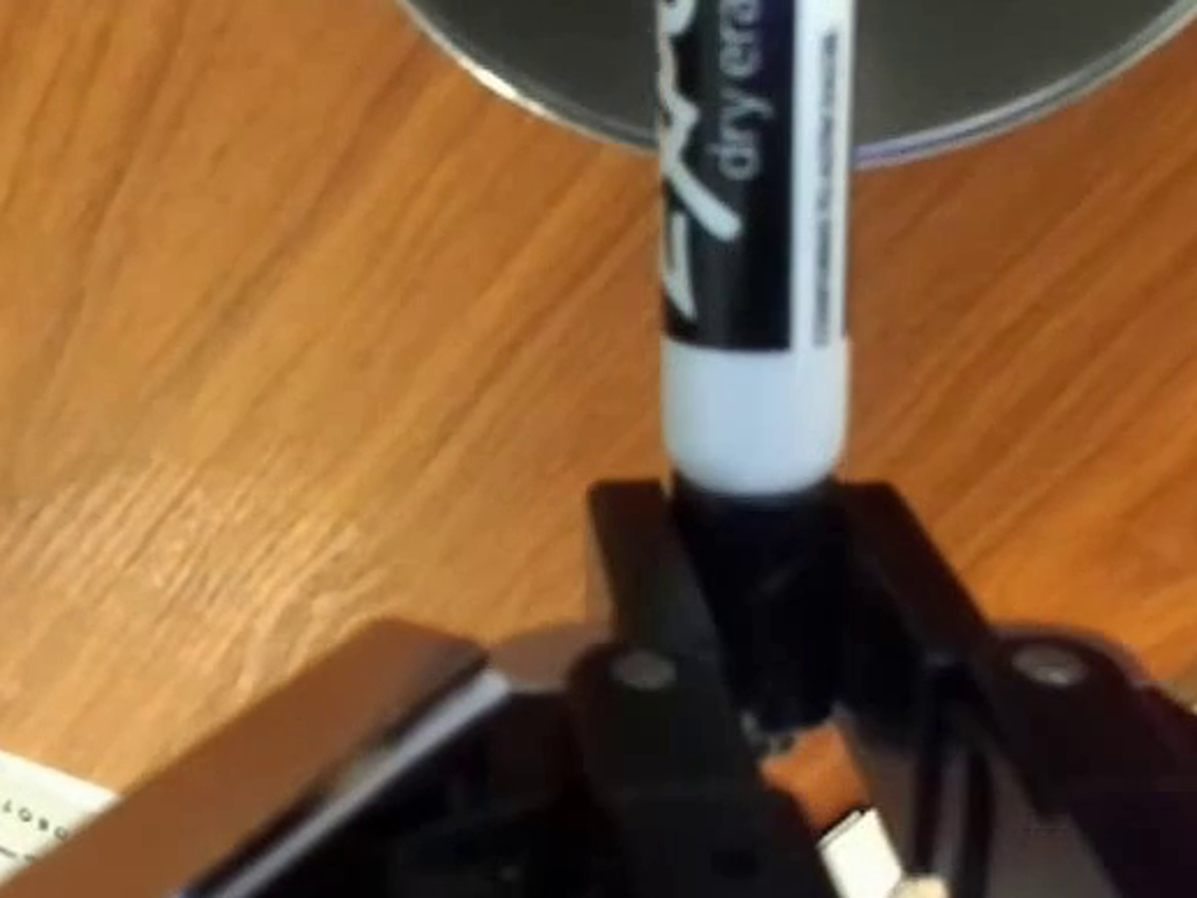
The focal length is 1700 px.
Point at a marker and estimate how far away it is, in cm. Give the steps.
Location: (725, 267)
Edge pixels: (655, 32), (852, 33)
Span in pixels = √((852 - 655)² + (33 - 32)²) = 197 px
True span ≈ 1.7 cm
Depth = focal length · true span / span in pixels = 1700 · 1.7 / 197 = 14.7 cm
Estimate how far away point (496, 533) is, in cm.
32.5
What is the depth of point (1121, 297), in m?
0.280
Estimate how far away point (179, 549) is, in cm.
33.2
